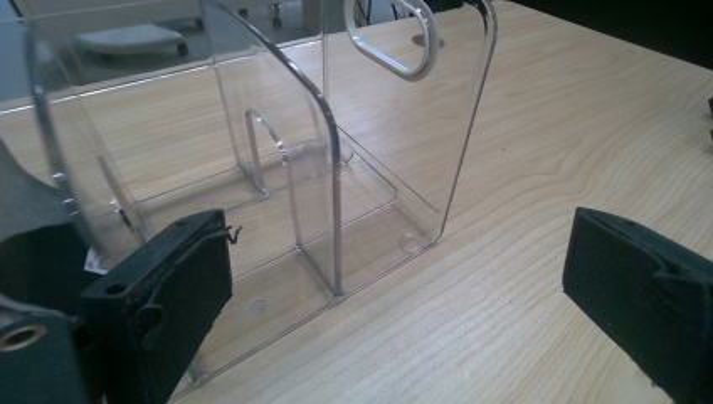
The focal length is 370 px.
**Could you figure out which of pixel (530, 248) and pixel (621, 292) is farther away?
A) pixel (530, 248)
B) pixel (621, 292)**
A

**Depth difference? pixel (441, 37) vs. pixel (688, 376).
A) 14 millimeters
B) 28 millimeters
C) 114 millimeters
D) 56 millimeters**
C

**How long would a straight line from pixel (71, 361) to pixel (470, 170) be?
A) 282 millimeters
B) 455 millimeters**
A

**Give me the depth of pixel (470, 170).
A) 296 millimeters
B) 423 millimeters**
A

